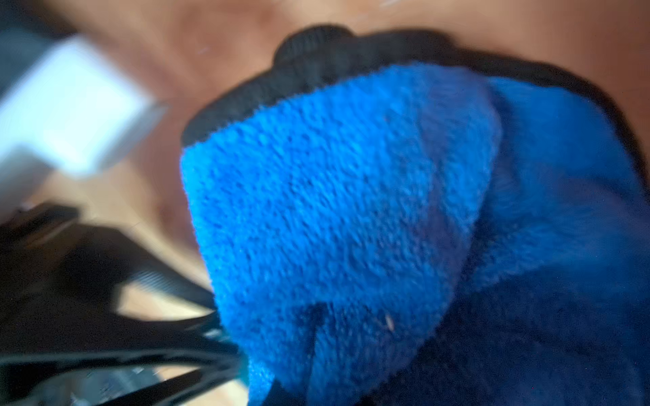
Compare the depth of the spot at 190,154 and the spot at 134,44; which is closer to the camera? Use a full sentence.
Weighing the spot at 190,154 against the spot at 134,44 for camera distance, the nearer is the spot at 190,154.
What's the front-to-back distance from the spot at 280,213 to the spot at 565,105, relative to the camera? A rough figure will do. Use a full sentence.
The camera's distance to the spot at 565,105 is greater than its distance to the spot at 280,213 by 0.03 m.
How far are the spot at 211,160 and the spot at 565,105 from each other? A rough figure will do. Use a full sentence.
The vector from the spot at 211,160 to the spot at 565,105 has a length of 0.14 m.
